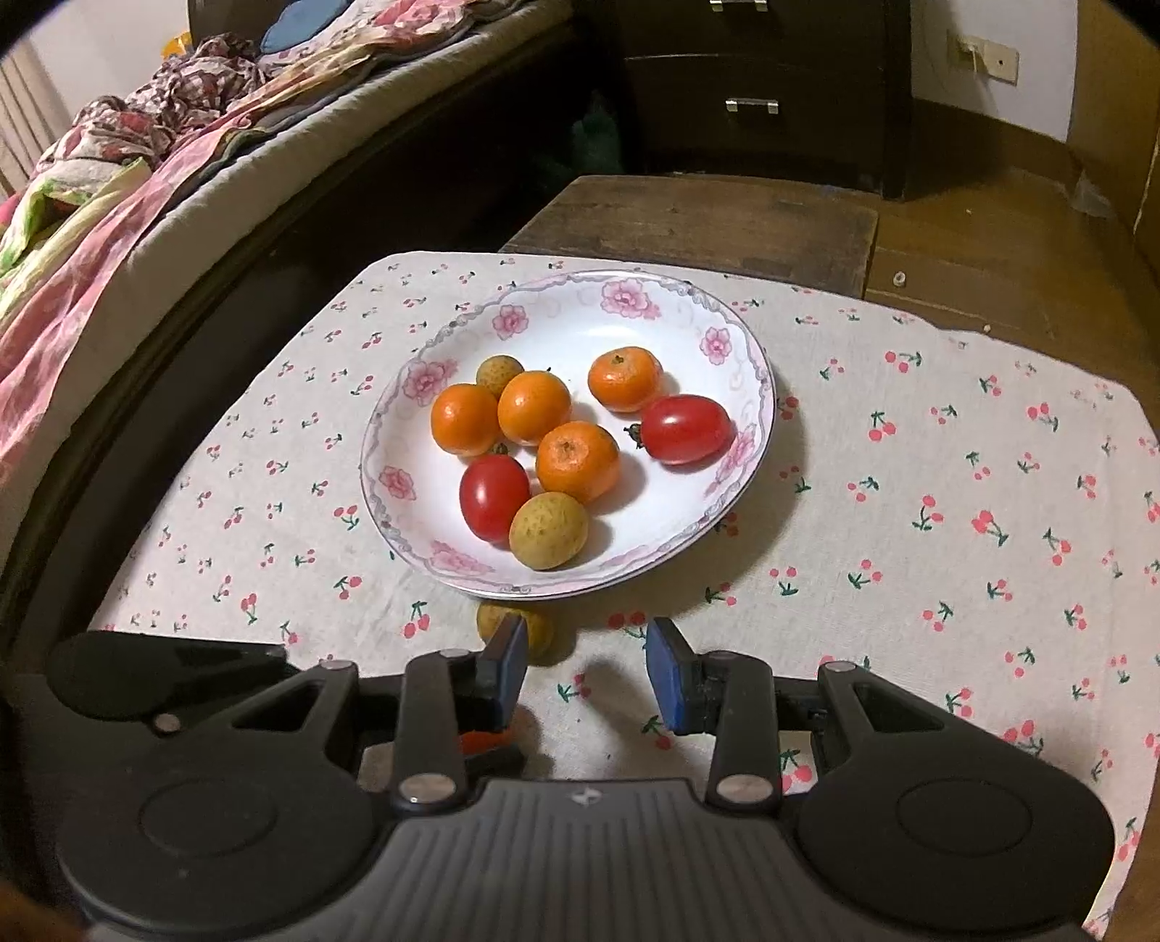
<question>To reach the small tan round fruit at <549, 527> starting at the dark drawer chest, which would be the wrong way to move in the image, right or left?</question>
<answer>right</answer>
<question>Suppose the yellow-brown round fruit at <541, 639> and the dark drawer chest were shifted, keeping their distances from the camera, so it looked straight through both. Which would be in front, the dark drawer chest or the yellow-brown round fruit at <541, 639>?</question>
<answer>the yellow-brown round fruit</answer>
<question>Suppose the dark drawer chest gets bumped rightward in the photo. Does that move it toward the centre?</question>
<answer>no</answer>
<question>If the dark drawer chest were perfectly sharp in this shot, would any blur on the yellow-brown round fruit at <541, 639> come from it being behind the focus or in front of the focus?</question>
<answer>in front of the focus</answer>
